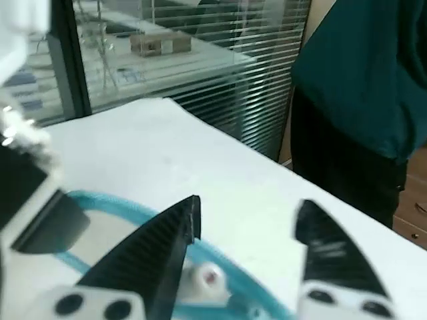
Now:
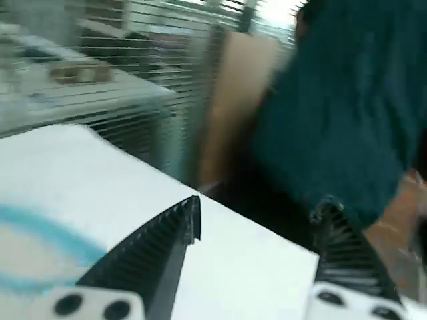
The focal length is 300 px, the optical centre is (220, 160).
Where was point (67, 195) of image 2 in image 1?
[159, 171]
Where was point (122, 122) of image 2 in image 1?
[202, 94]
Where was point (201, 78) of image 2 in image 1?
[281, 41]
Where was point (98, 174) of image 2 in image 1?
[186, 150]
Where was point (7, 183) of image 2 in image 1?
[106, 159]
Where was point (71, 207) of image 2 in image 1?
[164, 184]
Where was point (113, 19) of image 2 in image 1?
out of view
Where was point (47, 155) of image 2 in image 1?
[138, 130]
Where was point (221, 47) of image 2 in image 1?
[306, 3]
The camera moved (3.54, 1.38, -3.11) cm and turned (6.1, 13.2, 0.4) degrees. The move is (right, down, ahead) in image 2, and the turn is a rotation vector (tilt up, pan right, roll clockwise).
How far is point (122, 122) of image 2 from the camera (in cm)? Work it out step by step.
Same point in image 1: (202, 94)
Lens distortion: small
With the camera's turn undone = (202, 94) rotated by (-6.1, -13.2, -0.4) degrees = (131, 125)
Disparity in x = 131 - 122 = 9 px, too small to triangulate
Estimated depth ~ 96.7 cm
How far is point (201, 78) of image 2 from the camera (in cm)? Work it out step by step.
Same point in image 1: (281, 41)
Lens distortion: small
With the camera's turn undone = (281, 41) rotated by (-6.1, -13.2, -0.4) degrees = (209, 78)
Disparity in x = 209 - 201 = 8 px, too small to triangulate
Estimated depth ~ 116.4 cm
